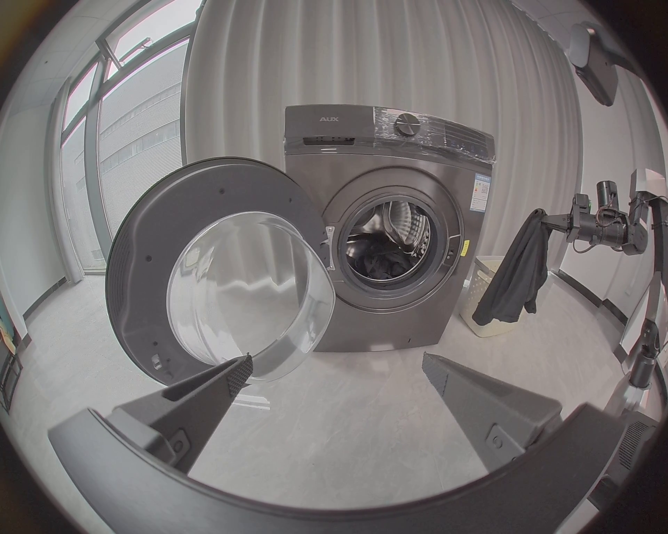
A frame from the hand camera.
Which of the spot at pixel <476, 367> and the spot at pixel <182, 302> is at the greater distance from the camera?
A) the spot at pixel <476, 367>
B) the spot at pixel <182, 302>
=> A) the spot at pixel <476, 367>
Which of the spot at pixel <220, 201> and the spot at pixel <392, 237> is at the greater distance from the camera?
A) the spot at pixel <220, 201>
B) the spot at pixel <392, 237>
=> B) the spot at pixel <392, 237>
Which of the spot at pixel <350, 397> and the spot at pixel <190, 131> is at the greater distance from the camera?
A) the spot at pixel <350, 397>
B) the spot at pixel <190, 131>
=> B) the spot at pixel <190, 131>
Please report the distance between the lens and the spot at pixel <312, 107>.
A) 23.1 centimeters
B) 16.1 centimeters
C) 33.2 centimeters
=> C) 33.2 centimeters
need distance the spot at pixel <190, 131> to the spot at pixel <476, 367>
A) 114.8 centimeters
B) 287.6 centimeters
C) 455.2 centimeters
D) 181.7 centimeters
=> D) 181.7 centimeters
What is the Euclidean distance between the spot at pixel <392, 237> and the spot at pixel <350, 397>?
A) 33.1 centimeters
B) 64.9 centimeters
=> B) 64.9 centimeters
